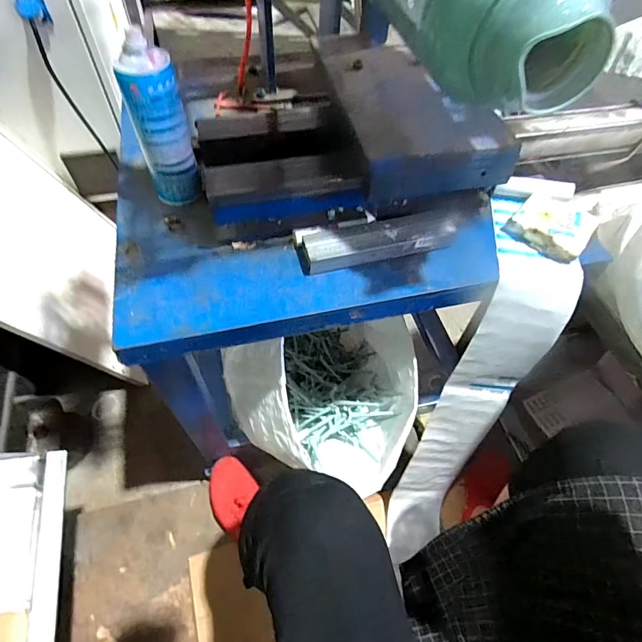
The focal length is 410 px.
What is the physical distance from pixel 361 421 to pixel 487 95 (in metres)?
0.599

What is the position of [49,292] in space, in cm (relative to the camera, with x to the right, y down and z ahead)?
(-63.9, -6.6, 96.1)

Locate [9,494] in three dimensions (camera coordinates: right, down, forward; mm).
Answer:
(-588, 328, 773)

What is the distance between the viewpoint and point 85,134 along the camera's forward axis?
1.124 metres

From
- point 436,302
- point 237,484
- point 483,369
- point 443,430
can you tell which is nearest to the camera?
point 436,302

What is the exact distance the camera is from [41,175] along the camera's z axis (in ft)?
3.664

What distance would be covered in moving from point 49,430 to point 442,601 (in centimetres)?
96.4

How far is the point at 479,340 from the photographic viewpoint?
57.6 centimetres

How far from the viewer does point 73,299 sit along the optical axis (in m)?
1.022

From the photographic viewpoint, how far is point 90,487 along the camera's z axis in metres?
0.995

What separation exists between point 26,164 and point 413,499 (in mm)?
1272

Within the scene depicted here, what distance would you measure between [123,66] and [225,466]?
2.356 feet

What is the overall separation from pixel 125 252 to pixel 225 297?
15.9cm

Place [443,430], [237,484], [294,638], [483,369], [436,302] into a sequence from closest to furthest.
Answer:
[294,638], [436,302], [483,369], [443,430], [237,484]

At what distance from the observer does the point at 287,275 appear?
0.524 m

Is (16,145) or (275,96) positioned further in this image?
(16,145)

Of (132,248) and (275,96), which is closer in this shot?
(132,248)

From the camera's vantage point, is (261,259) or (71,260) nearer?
(261,259)

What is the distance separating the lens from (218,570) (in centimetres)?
79.3

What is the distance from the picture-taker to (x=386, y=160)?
485mm

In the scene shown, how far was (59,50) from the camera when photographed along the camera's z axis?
0.946 metres

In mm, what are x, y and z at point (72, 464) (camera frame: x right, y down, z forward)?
(-626, 361, 1030)

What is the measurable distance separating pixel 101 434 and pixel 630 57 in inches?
62.14
